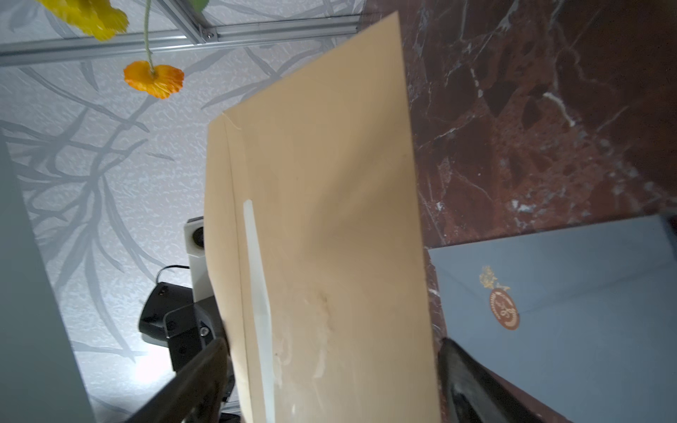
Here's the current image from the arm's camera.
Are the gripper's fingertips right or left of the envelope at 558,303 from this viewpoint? left
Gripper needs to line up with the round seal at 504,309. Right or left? right
